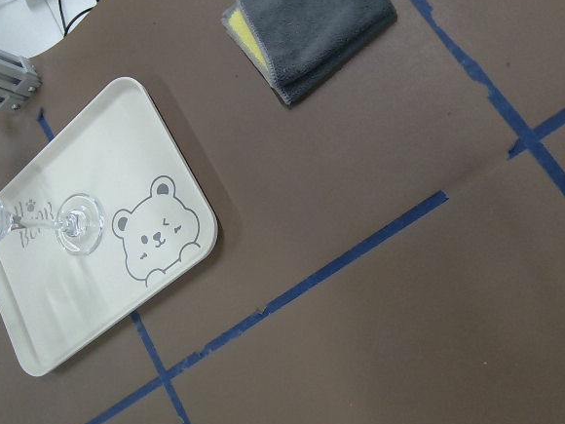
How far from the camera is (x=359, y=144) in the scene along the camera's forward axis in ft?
1.273

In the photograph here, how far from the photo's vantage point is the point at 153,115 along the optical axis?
47.7cm

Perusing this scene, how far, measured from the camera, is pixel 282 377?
402mm

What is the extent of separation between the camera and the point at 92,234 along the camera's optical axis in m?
0.501

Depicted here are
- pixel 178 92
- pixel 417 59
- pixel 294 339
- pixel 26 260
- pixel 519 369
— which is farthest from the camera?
pixel 26 260

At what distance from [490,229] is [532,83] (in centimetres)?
11.4

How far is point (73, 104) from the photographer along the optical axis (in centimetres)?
52.8

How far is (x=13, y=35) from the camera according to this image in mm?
714

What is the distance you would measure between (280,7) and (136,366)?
15.02 inches

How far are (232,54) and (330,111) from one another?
0.400ft

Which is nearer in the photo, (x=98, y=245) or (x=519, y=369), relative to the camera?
(x=519, y=369)

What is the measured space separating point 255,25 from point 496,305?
0.318 metres

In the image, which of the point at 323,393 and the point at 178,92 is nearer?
the point at 323,393

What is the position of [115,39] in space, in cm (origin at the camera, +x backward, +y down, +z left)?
(-50.9, -19.3, 18.7)

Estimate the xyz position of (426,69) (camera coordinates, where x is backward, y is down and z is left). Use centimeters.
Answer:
(-37.0, -11.7, -11.8)

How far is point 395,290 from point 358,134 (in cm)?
13.6

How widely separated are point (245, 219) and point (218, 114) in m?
0.109

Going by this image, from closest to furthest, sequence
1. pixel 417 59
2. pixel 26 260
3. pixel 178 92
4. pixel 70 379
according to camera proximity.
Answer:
1. pixel 417 59
2. pixel 178 92
3. pixel 70 379
4. pixel 26 260

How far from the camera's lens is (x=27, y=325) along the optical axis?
53.4 centimetres

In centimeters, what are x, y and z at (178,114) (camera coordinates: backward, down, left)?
(-46.7, -10.0, 10.7)

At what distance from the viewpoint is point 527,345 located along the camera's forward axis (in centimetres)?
32.8

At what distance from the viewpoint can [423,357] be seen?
1.168ft
